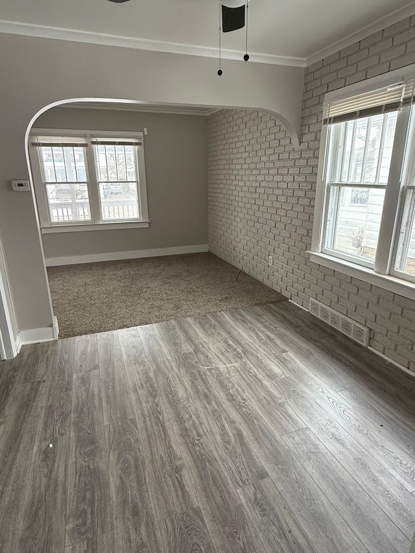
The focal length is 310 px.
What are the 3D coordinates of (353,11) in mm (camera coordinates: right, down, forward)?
(1017, -1845, 2172)

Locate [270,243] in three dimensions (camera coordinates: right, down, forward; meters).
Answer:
(0.83, -0.44, 4.11)

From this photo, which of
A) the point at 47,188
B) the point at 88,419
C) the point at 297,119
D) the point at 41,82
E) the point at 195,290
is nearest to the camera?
the point at 88,419

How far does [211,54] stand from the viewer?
2.77 metres

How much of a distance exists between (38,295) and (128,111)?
3.77 meters

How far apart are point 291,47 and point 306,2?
79 cm

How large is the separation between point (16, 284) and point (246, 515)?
2497 millimetres

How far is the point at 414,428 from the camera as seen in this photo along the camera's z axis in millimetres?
1895

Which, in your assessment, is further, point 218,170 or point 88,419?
point 218,170

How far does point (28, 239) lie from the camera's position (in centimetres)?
268

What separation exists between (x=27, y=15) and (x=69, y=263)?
390cm

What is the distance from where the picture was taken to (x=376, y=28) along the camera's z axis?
7.69 ft

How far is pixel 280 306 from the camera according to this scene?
3.67 meters

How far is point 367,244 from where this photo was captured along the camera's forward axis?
9.02 feet

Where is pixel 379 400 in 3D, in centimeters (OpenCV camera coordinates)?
(117, 85, 213)

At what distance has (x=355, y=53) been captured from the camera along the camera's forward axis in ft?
8.44

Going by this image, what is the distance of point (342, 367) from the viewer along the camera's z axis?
2502 millimetres

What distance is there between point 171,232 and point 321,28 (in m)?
4.10

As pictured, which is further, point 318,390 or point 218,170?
point 218,170

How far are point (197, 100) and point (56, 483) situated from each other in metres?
3.01

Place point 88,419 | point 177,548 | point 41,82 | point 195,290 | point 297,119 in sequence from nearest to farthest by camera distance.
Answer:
point 177,548
point 88,419
point 41,82
point 297,119
point 195,290

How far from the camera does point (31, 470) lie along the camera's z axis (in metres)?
1.65
